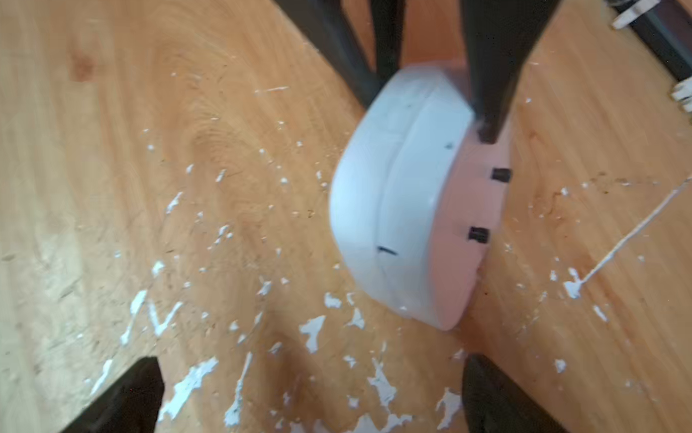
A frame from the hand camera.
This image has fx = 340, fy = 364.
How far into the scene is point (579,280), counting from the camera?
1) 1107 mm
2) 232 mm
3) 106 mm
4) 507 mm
2) 232 mm
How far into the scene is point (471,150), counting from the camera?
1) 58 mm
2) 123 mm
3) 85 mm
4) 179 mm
2) 123 mm
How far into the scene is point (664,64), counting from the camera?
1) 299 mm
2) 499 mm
1) 299 mm
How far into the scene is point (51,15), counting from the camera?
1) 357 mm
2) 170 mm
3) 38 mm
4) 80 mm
2) 170 mm
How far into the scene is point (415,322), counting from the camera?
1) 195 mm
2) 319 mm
1) 195 mm
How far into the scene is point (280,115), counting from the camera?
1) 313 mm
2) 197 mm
2) 197 mm
